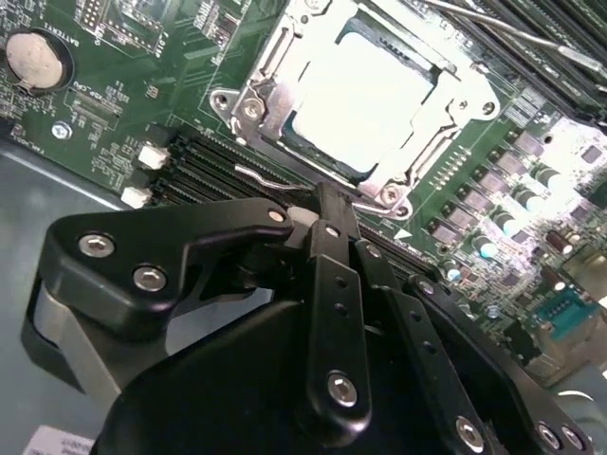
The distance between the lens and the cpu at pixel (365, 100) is 14.8 centimetres.
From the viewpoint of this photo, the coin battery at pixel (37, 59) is 14.2 centimetres away.
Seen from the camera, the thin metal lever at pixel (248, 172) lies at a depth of 16.9 centimetres.
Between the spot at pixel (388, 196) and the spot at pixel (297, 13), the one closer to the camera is the spot at pixel (297, 13).
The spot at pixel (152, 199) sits 16.4 centimetres from the camera.
